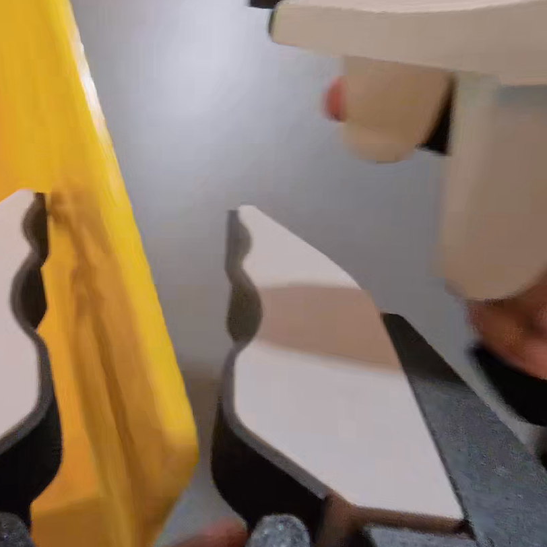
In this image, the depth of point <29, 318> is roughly 0.097 meters.
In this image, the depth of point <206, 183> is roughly 0.233 meters.
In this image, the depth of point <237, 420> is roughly 0.075 meters.
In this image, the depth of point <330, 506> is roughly 0.069 meters.
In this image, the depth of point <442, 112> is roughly 0.180 meters.
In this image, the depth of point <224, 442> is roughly 0.078 meters.
